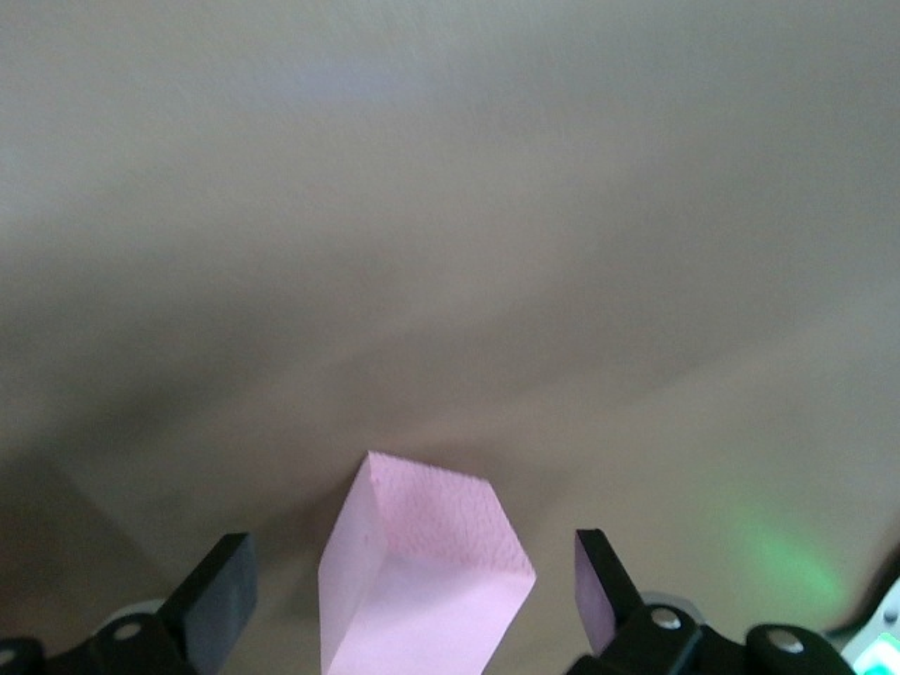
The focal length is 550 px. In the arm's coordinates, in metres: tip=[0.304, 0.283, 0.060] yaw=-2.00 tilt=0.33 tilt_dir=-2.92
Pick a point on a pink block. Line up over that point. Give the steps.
Pink block: pixel (422, 578)
Where the gripper would land: (393, 430)
Gap right in the image ≈ 0.001 m
Gap up in the image ≈ -0.022 m
Image right, in the arm's axes = (cos(yaw), sin(yaw)) = (cos(-2.00), sin(-2.00)) = (-0.416, -0.909)
Image up, in the arm's axes = (-sin(yaw), cos(yaw)) = (0.909, -0.416)
Move = gap right * image right + gap up * image up = 0.001 * (-0.416, -0.909) + (-0.022) * (0.909, -0.416) = (-0.020, 0.008) m
Target = tip + move = (0.304, 0.283) + (-0.020, 0.008) = (0.284, 0.291) m
Length of the move = sqrt((-0.020)^2 + 0.008^2) = 0.022 m
Lined up to begin with (within 0.02 m)? 0.022 >= 0.02, so no
